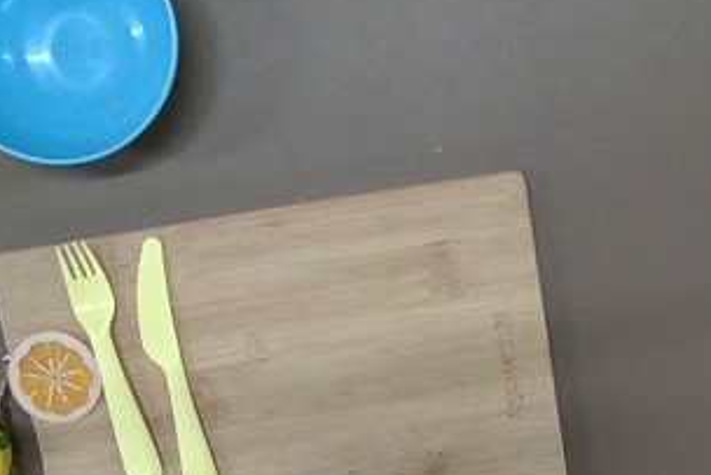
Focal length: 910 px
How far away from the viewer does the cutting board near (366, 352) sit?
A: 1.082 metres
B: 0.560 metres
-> B: 0.560 metres
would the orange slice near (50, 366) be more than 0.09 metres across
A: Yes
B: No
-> B: No
